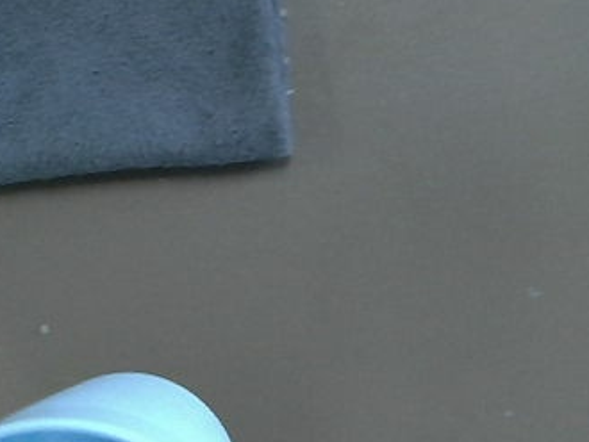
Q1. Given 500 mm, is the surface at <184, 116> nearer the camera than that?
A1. Yep

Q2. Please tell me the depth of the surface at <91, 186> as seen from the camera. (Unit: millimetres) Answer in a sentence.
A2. From the viewpoint of this photo, the surface at <91, 186> is 289 mm away.

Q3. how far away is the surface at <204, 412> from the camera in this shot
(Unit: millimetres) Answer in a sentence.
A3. The z-distance from the camera to the surface at <204, 412> is 271 mm.

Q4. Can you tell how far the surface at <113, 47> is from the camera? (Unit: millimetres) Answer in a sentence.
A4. Looking through the camera, the surface at <113, 47> is about 283 mm away.

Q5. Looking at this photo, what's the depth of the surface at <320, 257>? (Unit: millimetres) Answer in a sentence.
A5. The distance between the camera and the surface at <320, 257> comes out to 286 mm.

